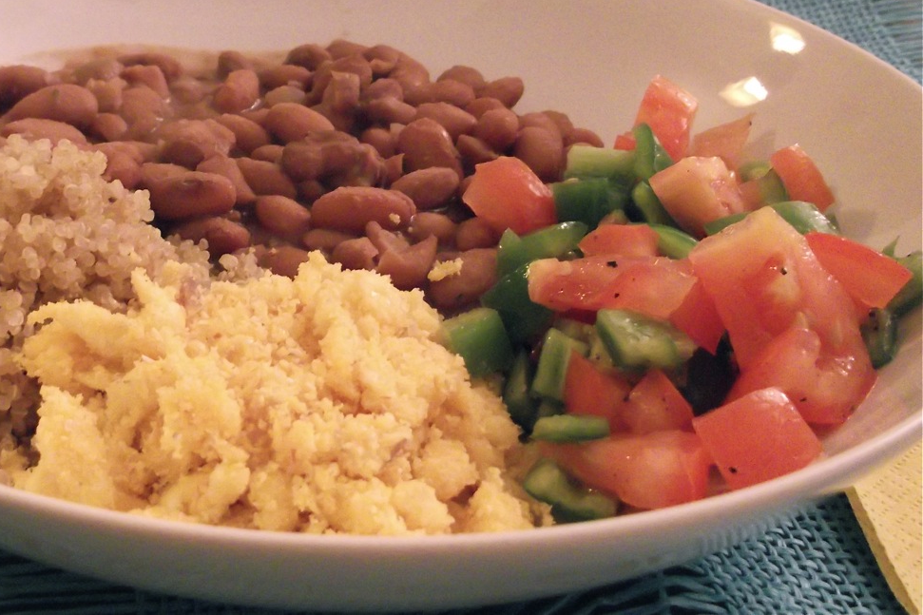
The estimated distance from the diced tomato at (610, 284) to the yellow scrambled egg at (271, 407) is 0.065 meters.
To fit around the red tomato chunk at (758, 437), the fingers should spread 0.020 meters.
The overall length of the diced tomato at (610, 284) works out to 0.029 meters.
